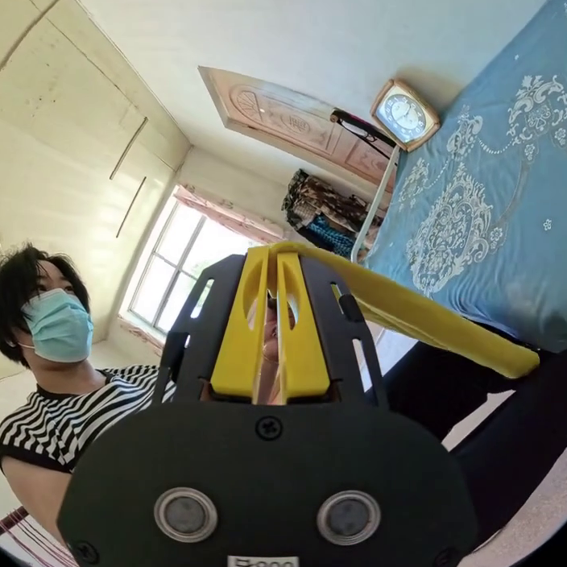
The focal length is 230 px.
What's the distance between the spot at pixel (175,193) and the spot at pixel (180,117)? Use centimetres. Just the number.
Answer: 130.3
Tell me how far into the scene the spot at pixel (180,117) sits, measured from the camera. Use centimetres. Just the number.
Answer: 244.1
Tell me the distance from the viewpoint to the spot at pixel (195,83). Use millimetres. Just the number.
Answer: 1554
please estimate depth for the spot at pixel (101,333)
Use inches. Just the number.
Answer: 134.7
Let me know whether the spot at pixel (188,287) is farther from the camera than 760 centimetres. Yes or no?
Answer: No
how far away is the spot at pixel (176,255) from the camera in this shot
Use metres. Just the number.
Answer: 3.756
